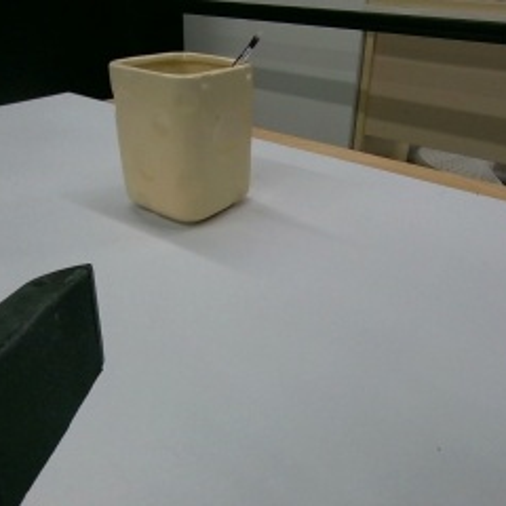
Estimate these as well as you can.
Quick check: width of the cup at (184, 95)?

Close to 9.5 cm.

